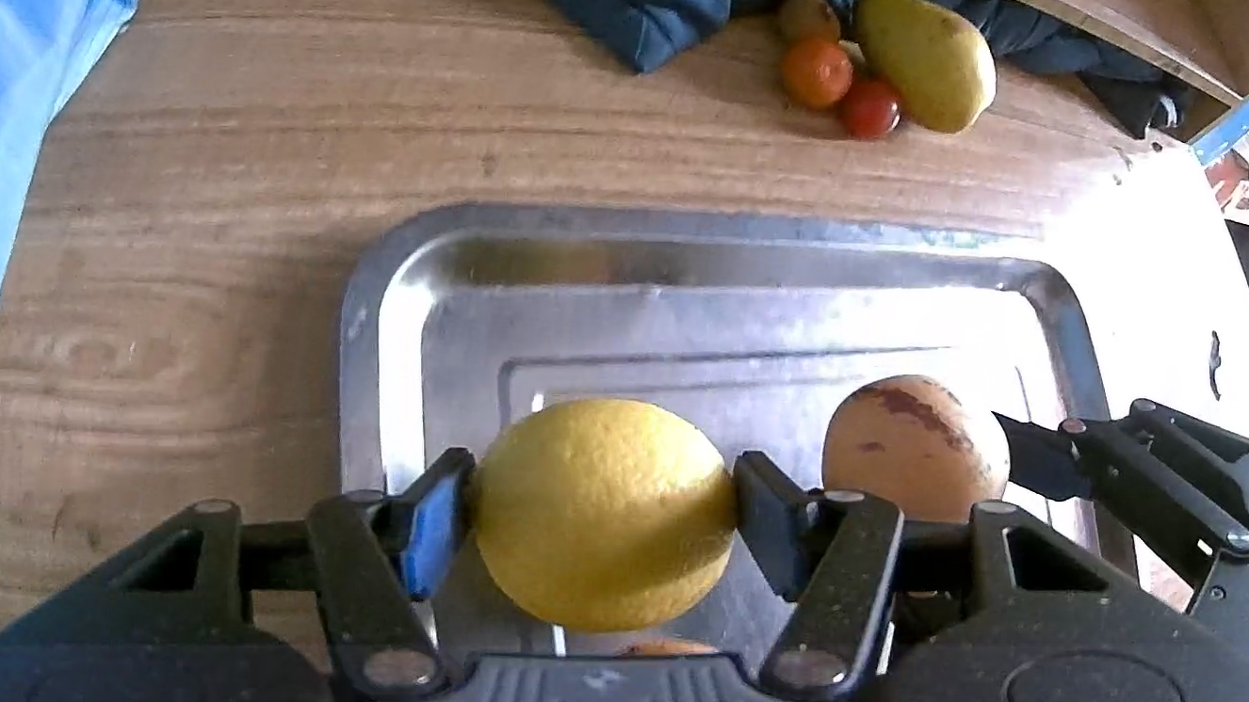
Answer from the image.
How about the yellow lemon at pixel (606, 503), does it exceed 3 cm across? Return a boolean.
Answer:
true
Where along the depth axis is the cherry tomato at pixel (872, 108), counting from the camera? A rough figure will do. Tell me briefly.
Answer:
Depth: 27 cm.
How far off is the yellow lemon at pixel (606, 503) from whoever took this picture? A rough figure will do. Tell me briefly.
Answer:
Approximately 12 cm.
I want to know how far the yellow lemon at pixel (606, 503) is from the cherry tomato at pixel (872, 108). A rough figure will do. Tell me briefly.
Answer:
About 22 cm apart.
